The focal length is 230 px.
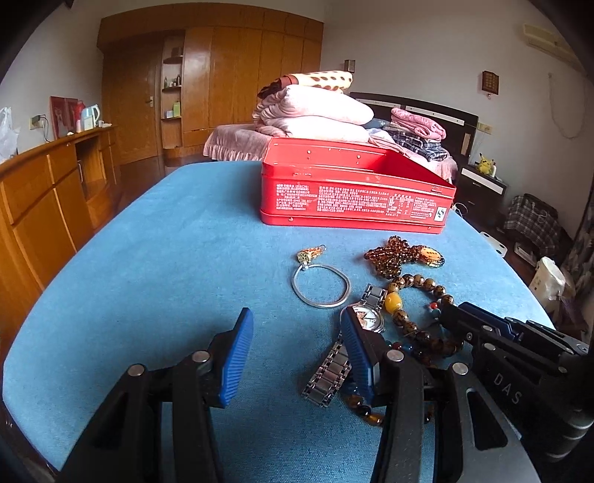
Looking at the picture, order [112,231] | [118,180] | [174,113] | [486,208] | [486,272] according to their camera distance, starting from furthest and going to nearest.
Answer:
[174,113] → [118,180] → [486,208] → [112,231] → [486,272]

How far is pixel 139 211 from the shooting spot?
27.1 cm

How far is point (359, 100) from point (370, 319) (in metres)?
3.50

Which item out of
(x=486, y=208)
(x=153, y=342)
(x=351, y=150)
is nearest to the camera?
(x=153, y=342)

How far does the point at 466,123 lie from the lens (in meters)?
1.68

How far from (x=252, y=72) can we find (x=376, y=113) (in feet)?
6.39

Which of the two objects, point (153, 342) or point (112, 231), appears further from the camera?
point (112, 231)

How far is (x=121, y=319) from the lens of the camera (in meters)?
0.13

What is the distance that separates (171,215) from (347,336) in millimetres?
261

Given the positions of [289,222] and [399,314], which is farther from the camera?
[289,222]

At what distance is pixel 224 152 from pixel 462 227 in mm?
1825

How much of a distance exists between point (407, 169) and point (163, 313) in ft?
1.36

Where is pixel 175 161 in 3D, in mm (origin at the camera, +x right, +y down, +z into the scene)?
(-1765, -1187, 2854)

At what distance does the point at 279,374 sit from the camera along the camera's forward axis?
0.370 feet

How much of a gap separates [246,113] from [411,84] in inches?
94.75

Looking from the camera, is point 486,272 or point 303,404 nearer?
point 303,404

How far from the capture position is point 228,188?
0.35m

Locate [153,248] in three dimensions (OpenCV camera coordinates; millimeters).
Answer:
(-147, 6, 202)

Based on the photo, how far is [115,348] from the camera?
10.5 centimetres

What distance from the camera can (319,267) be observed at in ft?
0.64

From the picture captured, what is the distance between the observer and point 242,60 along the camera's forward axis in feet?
8.39

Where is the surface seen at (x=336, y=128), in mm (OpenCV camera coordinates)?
(232, -671, 1228)

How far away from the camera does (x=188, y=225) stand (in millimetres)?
244
